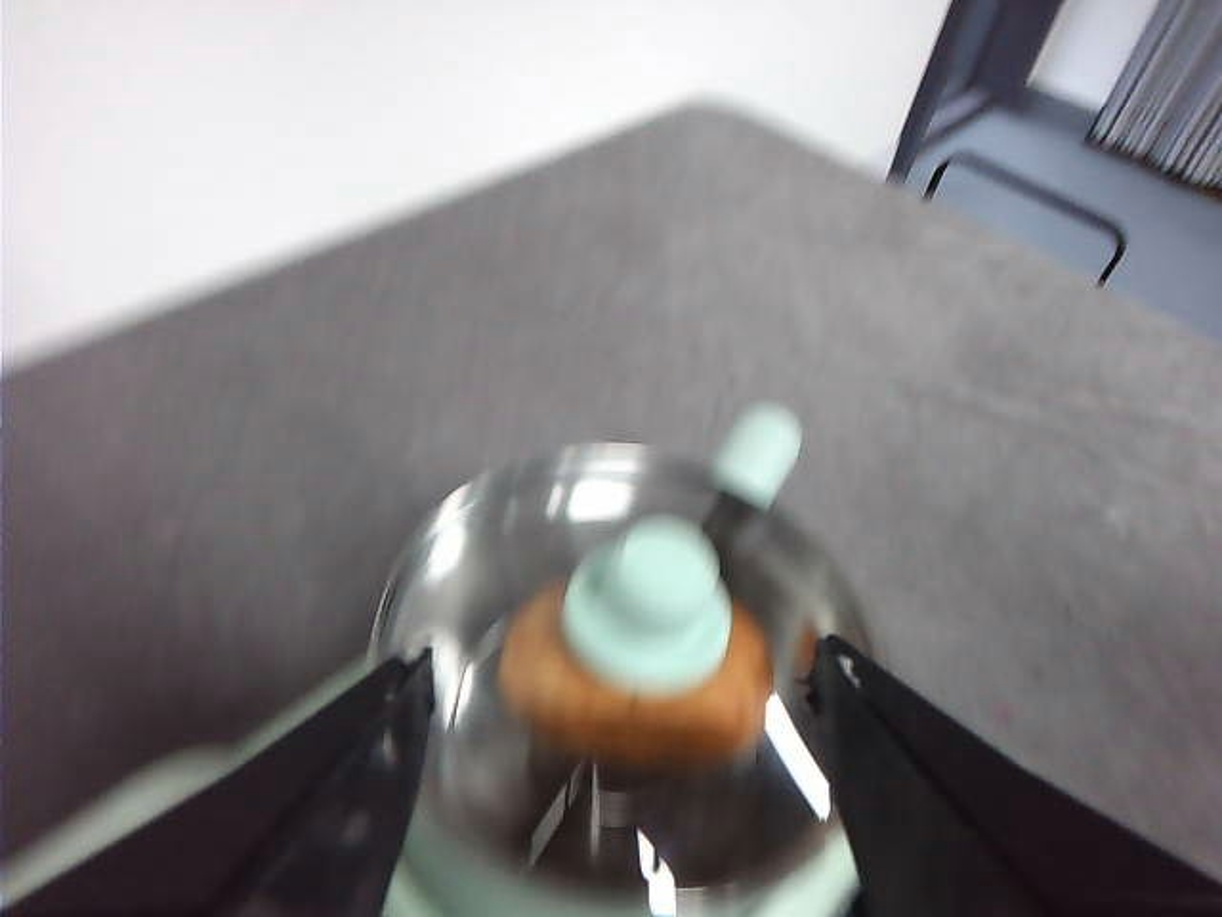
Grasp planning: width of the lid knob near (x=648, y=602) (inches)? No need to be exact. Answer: approximately 2 in
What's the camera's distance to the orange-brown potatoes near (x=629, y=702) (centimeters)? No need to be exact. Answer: approximately 25 cm
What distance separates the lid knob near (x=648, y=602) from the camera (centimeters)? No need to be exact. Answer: approximately 23 cm
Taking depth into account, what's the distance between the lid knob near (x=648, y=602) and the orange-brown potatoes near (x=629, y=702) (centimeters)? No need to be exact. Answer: approximately 4 cm
